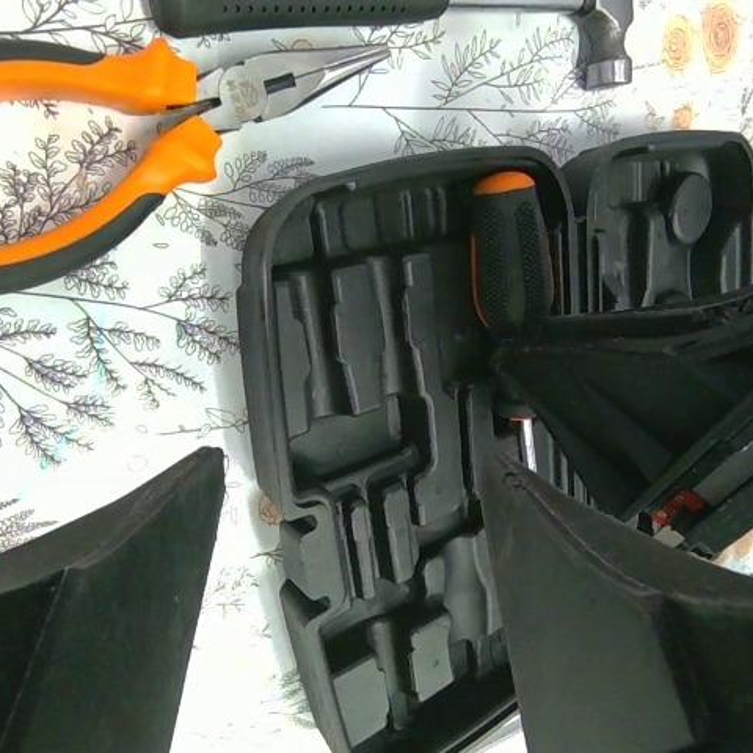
When the black-and-orange-handled screwdriver at [512, 262] is dragged toward the photo's centre, which side of it leads, left or right? left
Where should a robot be, left or right of the black-and-orange-handled screwdriver at [512, 262], to push it away from the side edge of the picture it's nearest? right
